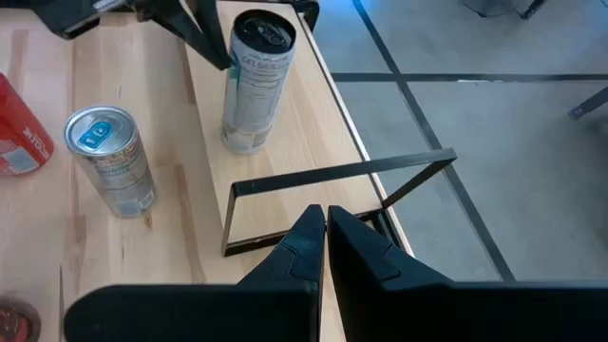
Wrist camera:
In this picture, how far from the camera is the black divider rod located at 332,175?
=> It's 23.0 cm away.
Tell me the distance between the light wood shelf located at 295,134 and the black divider rod located at 332,175.
=> Looks like 18.9 cm.
Looking at this photo, would you say the light wood shelf located at 295,134 is nearer to the camera than the spot at 105,231? True or false?
=> false
Looking at this photo, what's the depth of the spot at 546,165?
=> Maybe 192.0 cm.
Depth-wise, how much farther is the spot at 29,36 than the spot at 37,257?
=> Estimated 12.6 cm.
what is the distance from camera to the spot at 544,30 minus the distance to the spot at 115,66
=> 244.5 cm more distance.
I want to know how far the spot at 530,127 is from the camera.
=> Somewhere near 208.0 cm.
